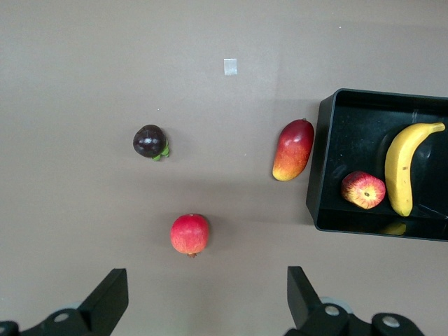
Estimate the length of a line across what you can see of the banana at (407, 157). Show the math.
Actual span ≈ 15.9 cm
Opposite edges: (390, 201), (422, 123)
Span in pixels = √((422 − 390)² + (201 − 123)²) = 84 px
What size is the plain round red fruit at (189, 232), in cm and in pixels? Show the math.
Actual span ≈ 8.4 cm
Opposite edges: (189, 213), (189, 256)
Span in pixels = 256 − 213 = 43 px
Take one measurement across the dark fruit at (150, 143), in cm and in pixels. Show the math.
Actual span ≈ 5.9 cm
Opposite edges: (137, 150), (165, 136)
Span in pixels = √((165 − 137)² + (150 − 136)²) = 31 px
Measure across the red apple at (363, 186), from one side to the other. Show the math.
Actual span ≈ 6.1 cm
Opposite edges: (355, 204), (370, 175)
Span in pixels = √((370 − 355)² + (204 − 175)²) = 33 px
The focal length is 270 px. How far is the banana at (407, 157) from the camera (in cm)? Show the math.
Distance from the camera = focal length × actual span ÷ span in pixels = 270 × 15.9 ÷ 84 = 51.1 cm
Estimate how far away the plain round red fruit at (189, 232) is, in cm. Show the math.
Distance from the camera = focal length × actual span ÷ span in pixels = 270 × 8.4 ÷ 43 = 52.7 cm
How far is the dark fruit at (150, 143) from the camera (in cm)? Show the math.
Distance from the camera = focal length × actual span ÷ span in pixels = 270 × 5.9 ÷ 31 = 51.4 cm
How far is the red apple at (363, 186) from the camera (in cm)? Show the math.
Distance from the camera = focal length × actual span ÷ span in pixels = 270 × 6.1 ÷ 33 = 49.9 cm
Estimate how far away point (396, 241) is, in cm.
57.6
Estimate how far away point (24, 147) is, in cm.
55.7
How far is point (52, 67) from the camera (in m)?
0.525
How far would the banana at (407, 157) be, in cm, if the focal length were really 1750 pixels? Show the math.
Distance from the camera = focal length × actual span ÷ span in pixels = 1750 × 15.9 ÷ 84 = 331.2 cm
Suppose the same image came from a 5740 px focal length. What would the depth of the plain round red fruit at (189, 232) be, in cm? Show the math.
Distance from the camera = focal length × actual span ÷ span in pixels = 5740 × 8.4 ÷ 43 = 1121.3 cm
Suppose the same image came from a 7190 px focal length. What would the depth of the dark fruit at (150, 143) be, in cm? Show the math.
Distance from the camera = focal length × actual span ÷ span in pixels = 7190 × 5.9 ÷ 31 = 1368.4 cm
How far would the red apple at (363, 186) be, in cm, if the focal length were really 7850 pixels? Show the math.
Distance from the camera = focal length × actual span ÷ span in pixels = 7850 × 6.1 ÷ 33 = 1451.1 cm
